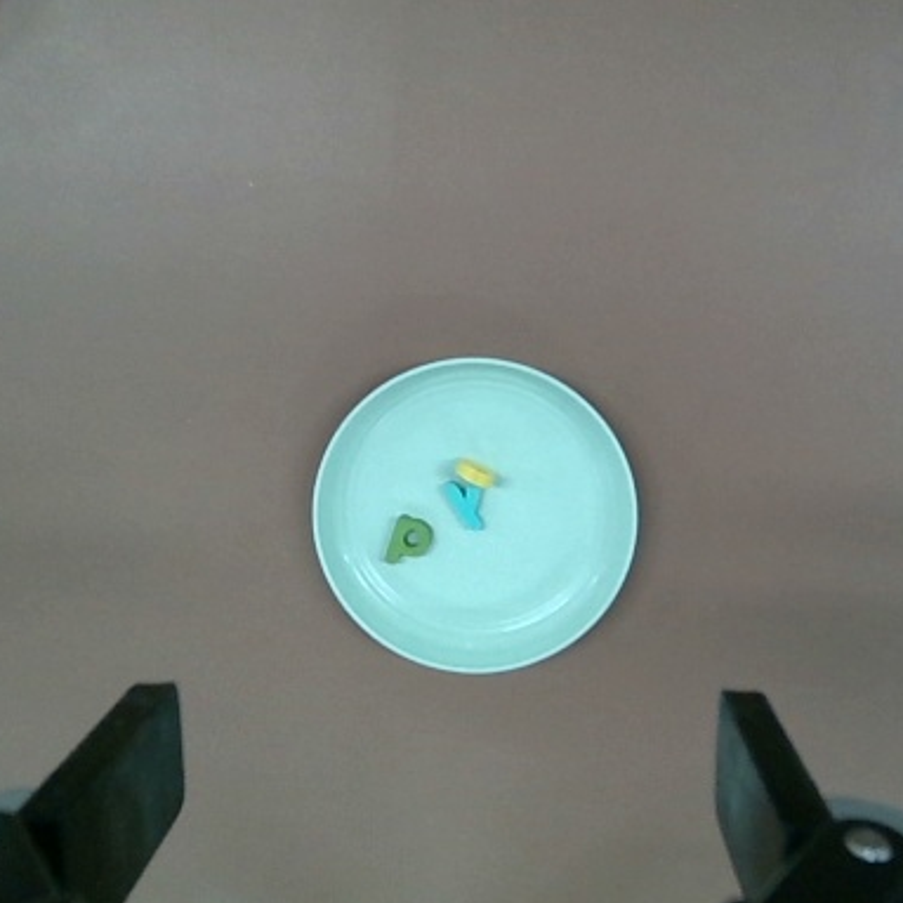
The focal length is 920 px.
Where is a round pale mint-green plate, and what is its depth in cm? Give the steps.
Pixel: (498, 597)
Edge pixels: (314, 516), (637, 516)
Span in the image = 637 − 314 = 323 px
True span ≈ 19.8 cm
Depth = focal length × true span ÷ span in the image = 920 × 19.8 ÷ 323 = 56.4 cm
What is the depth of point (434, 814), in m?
0.61
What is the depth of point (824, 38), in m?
0.54
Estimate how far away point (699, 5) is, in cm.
53.8
